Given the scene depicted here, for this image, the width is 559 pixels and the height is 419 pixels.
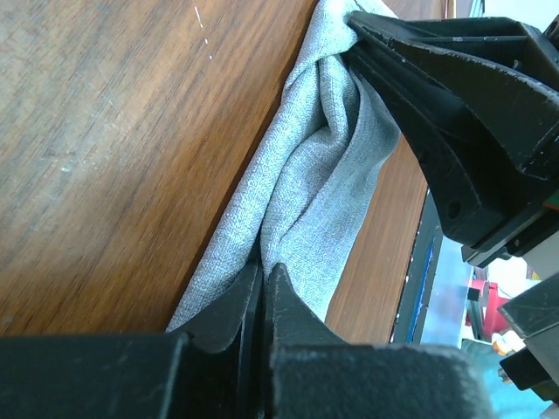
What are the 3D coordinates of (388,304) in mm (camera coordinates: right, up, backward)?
(100, -89, -330)

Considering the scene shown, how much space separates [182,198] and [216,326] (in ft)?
0.181

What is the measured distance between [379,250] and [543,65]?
0.189 meters

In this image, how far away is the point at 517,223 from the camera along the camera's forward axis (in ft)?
0.403

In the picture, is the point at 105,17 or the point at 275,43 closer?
the point at 105,17

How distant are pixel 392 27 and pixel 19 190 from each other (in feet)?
0.528

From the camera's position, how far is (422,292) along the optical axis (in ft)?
1.379

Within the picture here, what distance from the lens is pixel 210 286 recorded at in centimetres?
12.4

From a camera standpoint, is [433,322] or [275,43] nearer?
[275,43]

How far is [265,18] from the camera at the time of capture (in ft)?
0.477

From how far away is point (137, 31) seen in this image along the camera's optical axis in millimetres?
100

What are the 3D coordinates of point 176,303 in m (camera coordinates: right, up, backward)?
(-0.039, -0.033, -0.122)

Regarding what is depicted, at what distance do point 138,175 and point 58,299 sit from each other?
4.1 cm

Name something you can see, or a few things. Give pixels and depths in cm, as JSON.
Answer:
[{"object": "napkin", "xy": [306, 201], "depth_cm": 15.2}]

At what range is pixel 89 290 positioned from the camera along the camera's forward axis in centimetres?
9.6

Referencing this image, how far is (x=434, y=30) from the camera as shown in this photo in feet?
0.544

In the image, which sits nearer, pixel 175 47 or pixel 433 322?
pixel 175 47

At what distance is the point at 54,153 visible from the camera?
86 millimetres
